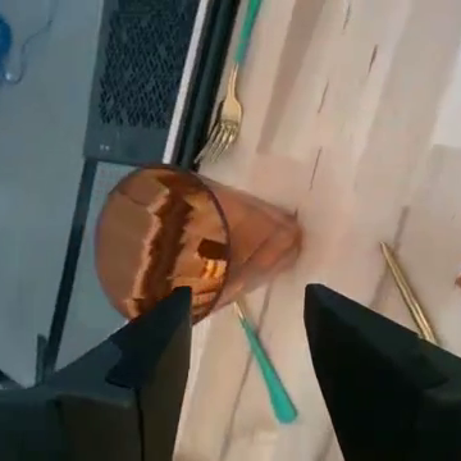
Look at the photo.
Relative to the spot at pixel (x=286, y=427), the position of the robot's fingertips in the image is higher.
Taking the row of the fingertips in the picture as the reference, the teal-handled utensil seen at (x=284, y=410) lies below it.
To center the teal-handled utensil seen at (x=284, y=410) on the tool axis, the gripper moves 0.05 m to the right and 0.20 m down.
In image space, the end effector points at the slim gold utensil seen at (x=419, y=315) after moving down.
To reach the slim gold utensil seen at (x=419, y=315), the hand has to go right.
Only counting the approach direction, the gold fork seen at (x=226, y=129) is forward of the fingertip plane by 0.28 m.
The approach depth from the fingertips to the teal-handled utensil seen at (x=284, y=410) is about 0.18 m.
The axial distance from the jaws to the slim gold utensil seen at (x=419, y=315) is 0.16 m.
